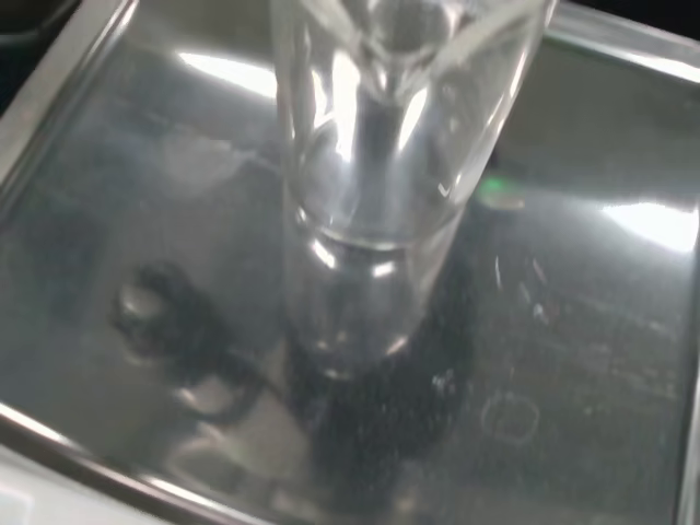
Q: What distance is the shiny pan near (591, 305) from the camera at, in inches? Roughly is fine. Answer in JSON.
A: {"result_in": 7}
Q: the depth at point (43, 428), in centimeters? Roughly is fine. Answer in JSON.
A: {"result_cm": 15}
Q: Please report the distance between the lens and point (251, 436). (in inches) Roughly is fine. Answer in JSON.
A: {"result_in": 6}
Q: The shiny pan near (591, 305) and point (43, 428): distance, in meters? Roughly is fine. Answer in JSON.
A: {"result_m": 0.13}
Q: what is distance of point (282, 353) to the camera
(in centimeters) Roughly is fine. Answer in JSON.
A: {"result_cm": 16}
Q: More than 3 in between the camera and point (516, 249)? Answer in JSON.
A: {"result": true}
